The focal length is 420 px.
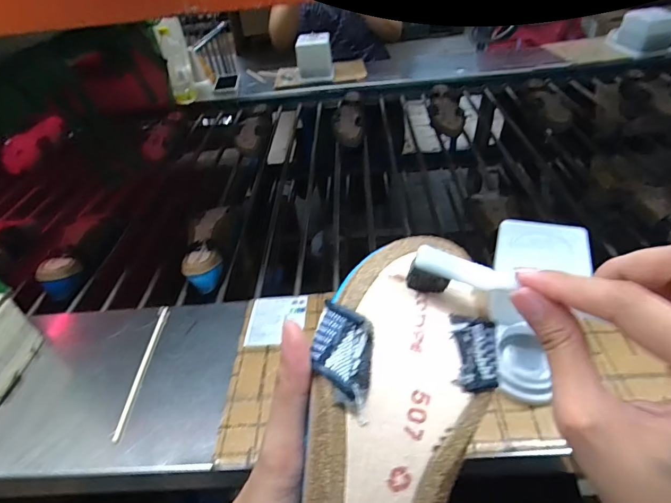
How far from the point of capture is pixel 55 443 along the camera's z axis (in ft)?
1.573

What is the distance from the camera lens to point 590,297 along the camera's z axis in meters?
0.171

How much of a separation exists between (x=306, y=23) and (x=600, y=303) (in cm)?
170.3

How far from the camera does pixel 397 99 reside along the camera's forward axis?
4.439 feet

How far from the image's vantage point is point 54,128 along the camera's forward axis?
4.251ft

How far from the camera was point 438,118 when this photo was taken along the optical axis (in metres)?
1.106

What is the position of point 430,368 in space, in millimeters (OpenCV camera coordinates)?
(44, 54, 192)

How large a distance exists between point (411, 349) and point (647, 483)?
0.326 ft

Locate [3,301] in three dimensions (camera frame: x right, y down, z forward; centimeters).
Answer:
(-42.5, 6.4, 54.8)

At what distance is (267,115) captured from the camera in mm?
1244

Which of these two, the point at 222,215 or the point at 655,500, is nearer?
the point at 655,500

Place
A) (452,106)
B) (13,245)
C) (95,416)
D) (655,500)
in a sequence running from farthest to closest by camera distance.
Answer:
1. (452,106)
2. (13,245)
3. (95,416)
4. (655,500)

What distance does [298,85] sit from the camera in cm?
142.4

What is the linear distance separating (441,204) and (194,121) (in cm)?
86.4

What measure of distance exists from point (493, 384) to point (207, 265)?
0.586 metres

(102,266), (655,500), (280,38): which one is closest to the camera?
(655,500)

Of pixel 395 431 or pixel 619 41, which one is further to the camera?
pixel 619 41

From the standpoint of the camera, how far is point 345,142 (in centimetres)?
109.8

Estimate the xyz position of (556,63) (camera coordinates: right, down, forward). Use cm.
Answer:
(71.3, -60.7, 134.6)

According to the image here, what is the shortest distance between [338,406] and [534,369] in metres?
0.345

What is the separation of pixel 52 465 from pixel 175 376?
0.146 metres

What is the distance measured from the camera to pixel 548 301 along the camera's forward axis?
186 mm

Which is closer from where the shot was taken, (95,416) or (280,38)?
(95,416)
